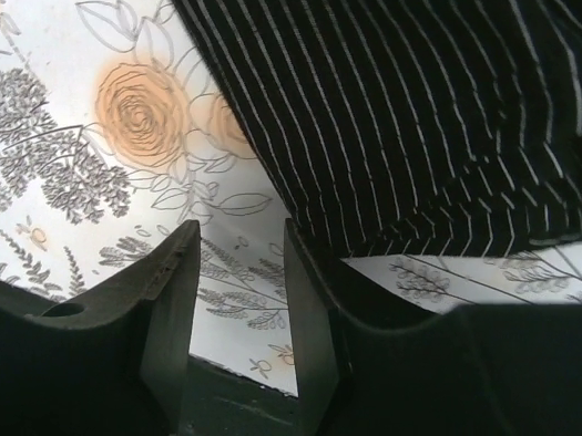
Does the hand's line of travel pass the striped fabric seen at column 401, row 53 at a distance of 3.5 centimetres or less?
no
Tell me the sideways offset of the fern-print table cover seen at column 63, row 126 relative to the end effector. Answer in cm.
left: 7.2 centimetres
